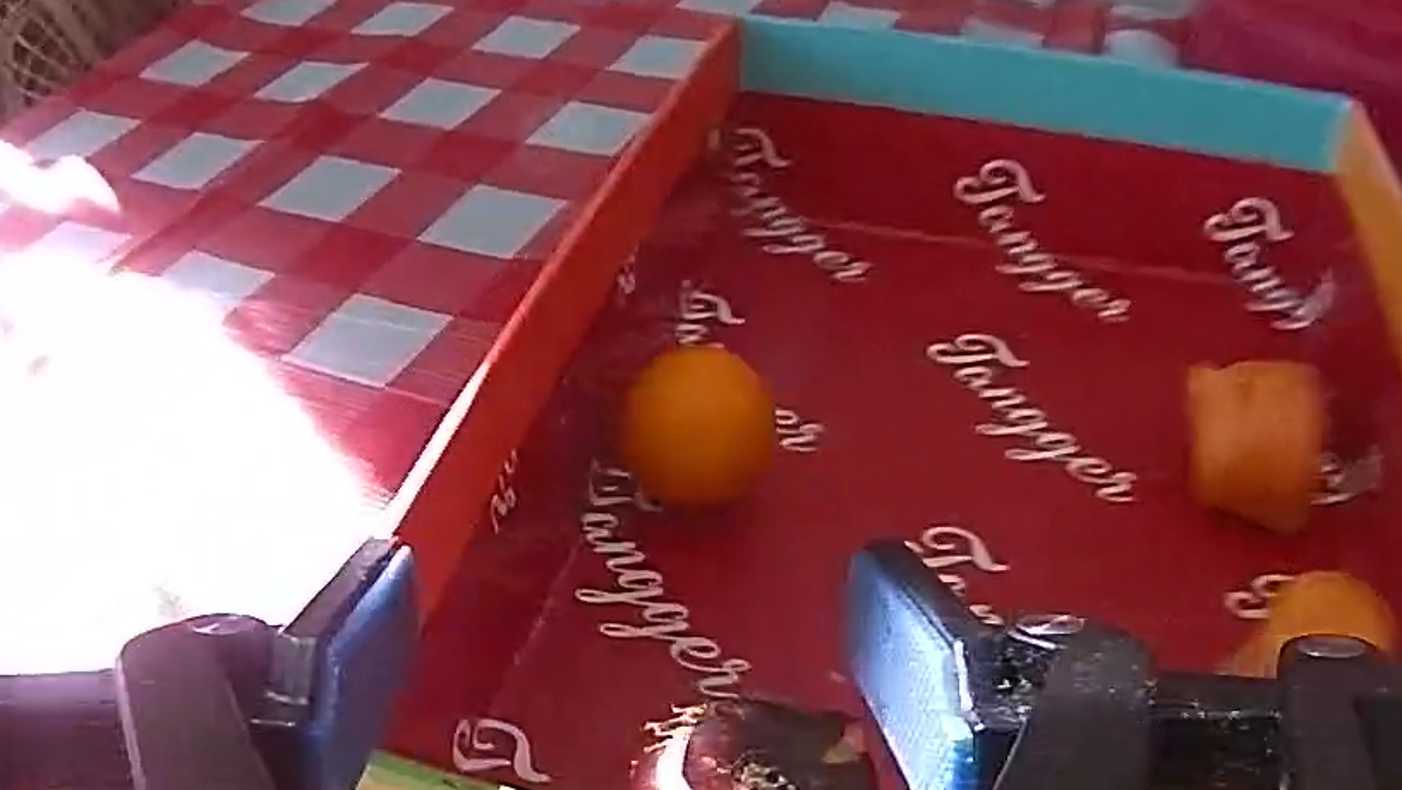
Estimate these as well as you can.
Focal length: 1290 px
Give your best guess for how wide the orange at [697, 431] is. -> 1.1 inches.
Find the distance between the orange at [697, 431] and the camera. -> 9.3 inches.
